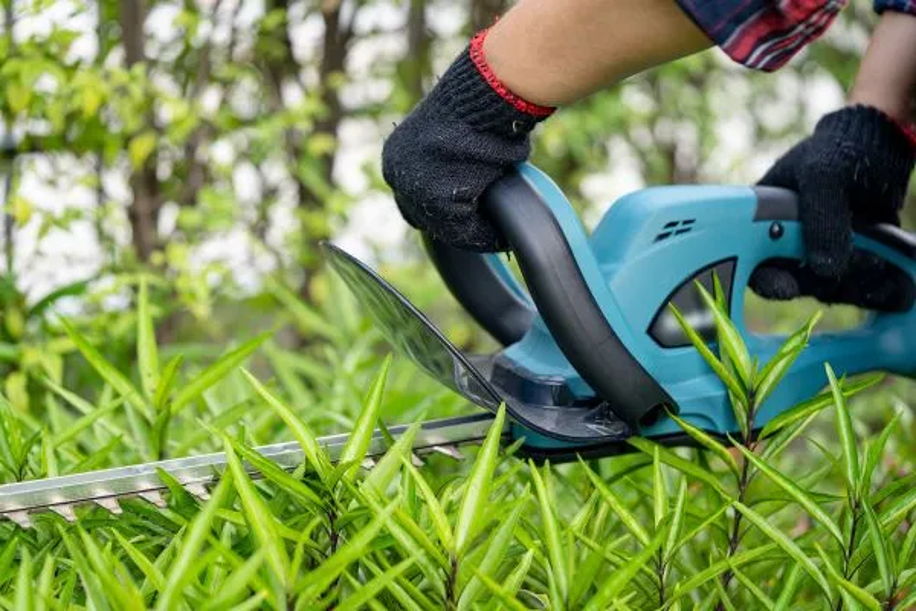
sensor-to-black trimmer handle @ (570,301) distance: 111.3 centimetres.
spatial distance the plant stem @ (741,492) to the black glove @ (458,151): 29.3 centimetres.
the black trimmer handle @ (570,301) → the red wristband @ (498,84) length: 15.5 centimetres.
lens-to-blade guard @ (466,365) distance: 111.1 centimetres.
